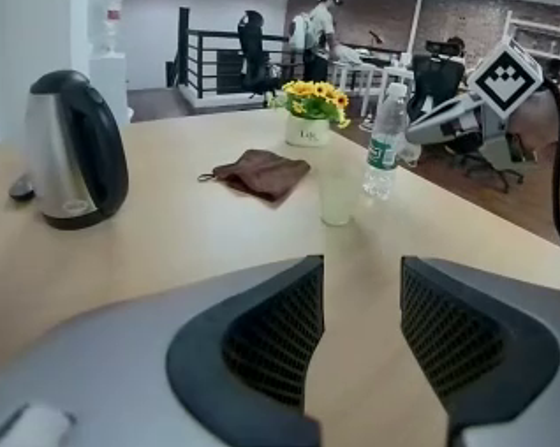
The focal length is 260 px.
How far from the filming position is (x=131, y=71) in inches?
185.63

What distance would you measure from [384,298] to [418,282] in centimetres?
27.5

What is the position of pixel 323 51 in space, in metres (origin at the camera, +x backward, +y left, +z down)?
(-2.364, -0.378, -1.773)

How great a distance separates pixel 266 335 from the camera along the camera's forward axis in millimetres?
82

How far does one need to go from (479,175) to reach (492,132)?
2.526 m

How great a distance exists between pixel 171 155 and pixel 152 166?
0.198 ft

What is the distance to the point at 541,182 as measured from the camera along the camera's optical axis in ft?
6.428

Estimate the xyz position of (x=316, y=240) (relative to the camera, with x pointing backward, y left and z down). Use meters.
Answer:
(-0.429, -0.055, 0.027)

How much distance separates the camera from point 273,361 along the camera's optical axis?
0.087 meters

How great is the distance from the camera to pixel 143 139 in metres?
0.676

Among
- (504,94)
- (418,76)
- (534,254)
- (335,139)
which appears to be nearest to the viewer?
(504,94)

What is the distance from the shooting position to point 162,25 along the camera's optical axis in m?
4.413

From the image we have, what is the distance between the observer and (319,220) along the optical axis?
1.526 ft

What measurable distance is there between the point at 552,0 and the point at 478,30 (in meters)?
1.386

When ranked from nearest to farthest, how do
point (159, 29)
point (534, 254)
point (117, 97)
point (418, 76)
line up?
1. point (534, 254)
2. point (117, 97)
3. point (418, 76)
4. point (159, 29)

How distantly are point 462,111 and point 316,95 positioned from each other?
0.418 m

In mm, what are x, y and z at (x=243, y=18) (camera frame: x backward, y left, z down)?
(-2196, 487, -1984)

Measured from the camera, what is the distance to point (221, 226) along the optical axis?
450 mm

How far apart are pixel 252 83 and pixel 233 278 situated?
2.683 metres

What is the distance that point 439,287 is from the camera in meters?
0.076

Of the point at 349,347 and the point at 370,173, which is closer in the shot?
the point at 349,347

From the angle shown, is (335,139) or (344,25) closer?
(335,139)

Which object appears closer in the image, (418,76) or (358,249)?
(358,249)
